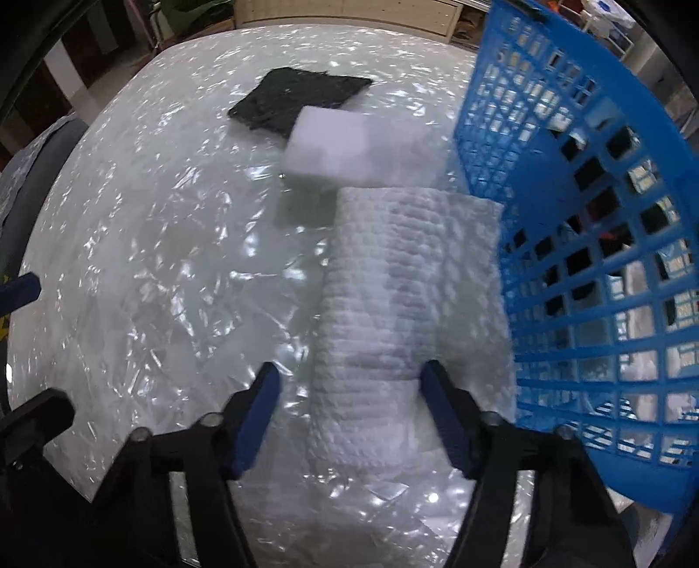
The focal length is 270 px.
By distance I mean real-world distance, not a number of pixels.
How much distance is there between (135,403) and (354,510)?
125 mm

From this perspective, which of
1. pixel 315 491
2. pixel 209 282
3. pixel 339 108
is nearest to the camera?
pixel 315 491

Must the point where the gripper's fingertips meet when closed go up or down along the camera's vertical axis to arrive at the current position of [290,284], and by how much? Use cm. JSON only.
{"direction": "up", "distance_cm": 4.2}

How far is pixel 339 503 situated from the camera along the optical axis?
0.318 ft

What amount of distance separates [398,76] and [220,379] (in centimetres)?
26.5

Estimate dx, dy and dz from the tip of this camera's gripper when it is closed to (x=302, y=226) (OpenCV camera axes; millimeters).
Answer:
(-26, -72, 0)

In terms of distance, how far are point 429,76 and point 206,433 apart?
30.0 cm

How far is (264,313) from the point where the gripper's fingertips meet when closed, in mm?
51

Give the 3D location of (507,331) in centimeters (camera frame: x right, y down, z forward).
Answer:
(7.2, 1.6, 10.8)

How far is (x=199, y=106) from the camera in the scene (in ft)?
0.508

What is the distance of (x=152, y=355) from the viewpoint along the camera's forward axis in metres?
0.108

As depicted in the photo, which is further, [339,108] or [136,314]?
[339,108]

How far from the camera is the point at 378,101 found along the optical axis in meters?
0.161

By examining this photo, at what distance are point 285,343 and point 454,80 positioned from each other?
0.900ft

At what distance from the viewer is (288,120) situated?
0.446ft

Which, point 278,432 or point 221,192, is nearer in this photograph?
point 278,432

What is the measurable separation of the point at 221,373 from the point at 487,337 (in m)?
0.122

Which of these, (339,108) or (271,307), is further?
(339,108)

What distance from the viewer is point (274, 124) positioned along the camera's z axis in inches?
5.30

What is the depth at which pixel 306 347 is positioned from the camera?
4.53 inches

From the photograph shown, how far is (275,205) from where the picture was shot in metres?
0.132

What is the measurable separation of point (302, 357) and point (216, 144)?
0.150m

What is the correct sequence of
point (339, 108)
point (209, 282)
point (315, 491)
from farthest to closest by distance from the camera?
1. point (339, 108)
2. point (209, 282)
3. point (315, 491)

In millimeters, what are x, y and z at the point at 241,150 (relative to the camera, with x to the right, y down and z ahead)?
(-70, -93, 141)

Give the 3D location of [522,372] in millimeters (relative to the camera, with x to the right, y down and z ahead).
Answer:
(78, 34, 100)

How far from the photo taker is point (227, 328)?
0.376 feet

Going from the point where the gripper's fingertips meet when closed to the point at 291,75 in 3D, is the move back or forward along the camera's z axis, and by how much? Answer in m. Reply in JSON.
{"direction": "forward", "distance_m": 0.023}
